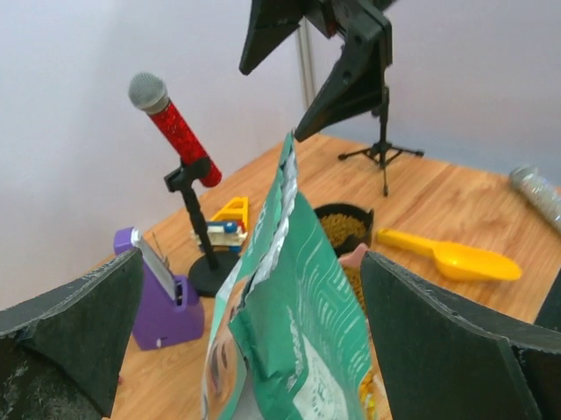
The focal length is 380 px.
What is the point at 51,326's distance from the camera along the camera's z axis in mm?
77

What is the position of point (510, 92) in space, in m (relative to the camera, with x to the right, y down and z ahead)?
(0.451, -0.232, 0.773)

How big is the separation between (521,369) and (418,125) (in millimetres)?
952

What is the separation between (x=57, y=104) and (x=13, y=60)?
0.298 feet

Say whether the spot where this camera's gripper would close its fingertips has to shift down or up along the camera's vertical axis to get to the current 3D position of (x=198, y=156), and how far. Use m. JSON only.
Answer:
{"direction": "up", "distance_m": 0.104}

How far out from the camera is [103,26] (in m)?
0.66

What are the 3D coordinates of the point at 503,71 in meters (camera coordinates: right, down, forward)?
(0.432, -0.270, 0.762)

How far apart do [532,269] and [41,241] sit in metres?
0.85

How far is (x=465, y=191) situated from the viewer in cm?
79.1

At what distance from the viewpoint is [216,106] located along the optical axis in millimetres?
899

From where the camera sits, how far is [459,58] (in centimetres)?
80.1

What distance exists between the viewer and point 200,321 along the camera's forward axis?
0.60 meters

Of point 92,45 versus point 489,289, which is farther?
point 92,45

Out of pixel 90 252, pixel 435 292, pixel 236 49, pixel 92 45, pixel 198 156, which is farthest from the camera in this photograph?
pixel 236 49

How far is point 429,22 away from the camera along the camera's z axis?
0.80 meters

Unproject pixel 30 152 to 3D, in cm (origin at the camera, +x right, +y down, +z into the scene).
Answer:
(-43.7, -10.0, 63.0)

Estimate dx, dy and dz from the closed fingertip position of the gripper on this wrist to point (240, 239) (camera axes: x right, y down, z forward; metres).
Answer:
(-0.067, 0.038, 0.581)

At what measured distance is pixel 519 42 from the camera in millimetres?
721

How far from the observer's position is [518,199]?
745 millimetres

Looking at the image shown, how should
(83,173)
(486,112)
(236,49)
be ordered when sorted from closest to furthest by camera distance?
1. (83,173)
2. (486,112)
3. (236,49)

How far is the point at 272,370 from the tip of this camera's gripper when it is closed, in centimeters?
6.7

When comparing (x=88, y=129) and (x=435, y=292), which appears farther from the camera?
(x=88, y=129)

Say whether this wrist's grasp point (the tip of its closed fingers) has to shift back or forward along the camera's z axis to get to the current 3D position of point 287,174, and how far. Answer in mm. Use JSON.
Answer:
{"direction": "forward", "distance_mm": 103}

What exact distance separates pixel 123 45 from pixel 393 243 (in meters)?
0.62

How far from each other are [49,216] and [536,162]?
97.7 centimetres

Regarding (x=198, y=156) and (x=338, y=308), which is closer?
(x=338, y=308)

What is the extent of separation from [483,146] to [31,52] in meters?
0.90
